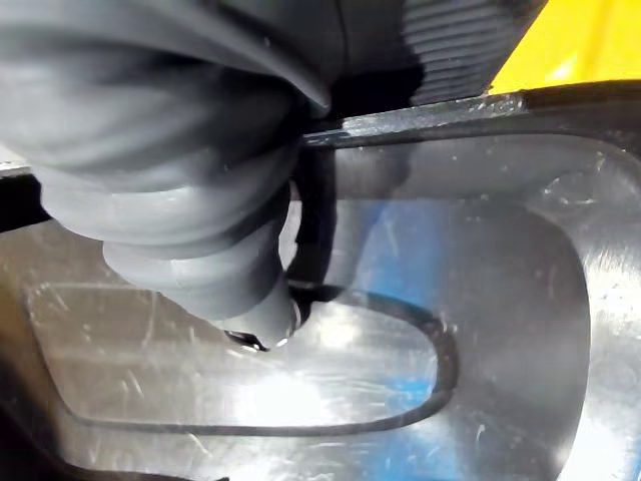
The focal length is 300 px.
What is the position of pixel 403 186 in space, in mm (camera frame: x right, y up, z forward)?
(26, 19, 88)

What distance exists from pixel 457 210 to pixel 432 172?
0.57 inches

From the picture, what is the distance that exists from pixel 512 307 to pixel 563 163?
0.137 ft

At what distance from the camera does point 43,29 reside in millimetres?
28

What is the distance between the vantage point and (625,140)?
76 millimetres

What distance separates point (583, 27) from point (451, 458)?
0.14 m

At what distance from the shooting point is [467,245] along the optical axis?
3.56 inches

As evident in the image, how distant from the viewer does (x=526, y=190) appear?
0.09m

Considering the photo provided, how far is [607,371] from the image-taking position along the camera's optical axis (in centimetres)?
8.5

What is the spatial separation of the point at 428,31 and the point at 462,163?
0.115 ft

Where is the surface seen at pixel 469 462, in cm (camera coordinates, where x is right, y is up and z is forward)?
(5.0, -6.7, 9.7)

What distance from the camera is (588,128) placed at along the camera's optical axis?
7.4cm

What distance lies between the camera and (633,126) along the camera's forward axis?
73mm

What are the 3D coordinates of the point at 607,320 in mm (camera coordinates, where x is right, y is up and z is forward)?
(84, -19, 85)

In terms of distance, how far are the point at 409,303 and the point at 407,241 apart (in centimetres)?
2.0

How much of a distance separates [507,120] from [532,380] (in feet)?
0.24

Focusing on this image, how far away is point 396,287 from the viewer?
0.321 ft

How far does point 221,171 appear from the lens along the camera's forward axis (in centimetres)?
6.2
